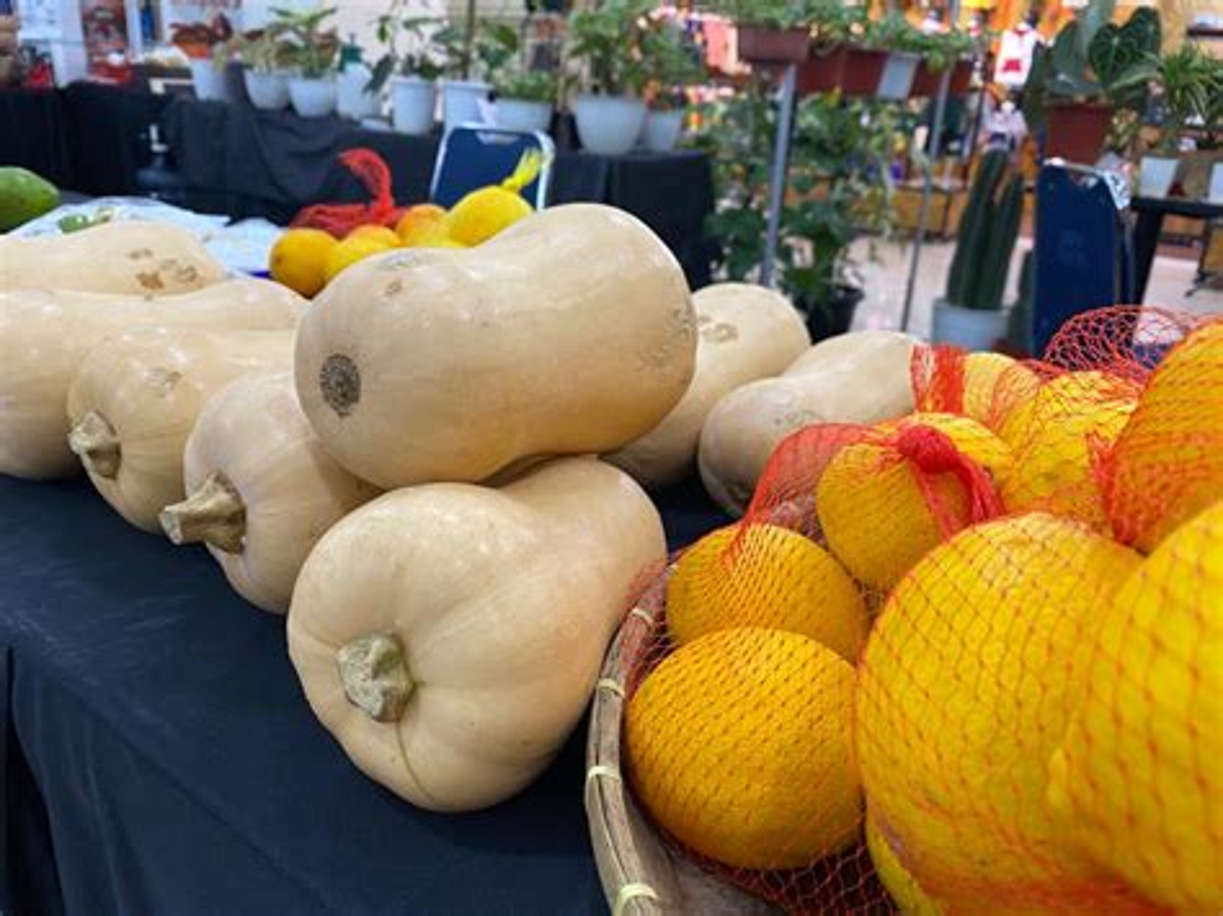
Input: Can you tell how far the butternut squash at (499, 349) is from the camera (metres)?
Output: Looks like 0.696 m.
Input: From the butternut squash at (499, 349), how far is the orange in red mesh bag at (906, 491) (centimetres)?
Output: It's about 20.0 cm.
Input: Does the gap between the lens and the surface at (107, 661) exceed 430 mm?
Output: yes
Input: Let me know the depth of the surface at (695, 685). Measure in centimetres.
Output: Around 62.6 cm.
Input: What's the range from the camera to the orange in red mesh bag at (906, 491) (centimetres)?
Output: 65.2 cm, roughly.
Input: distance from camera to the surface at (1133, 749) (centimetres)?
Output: I'd estimate 49.7 cm.
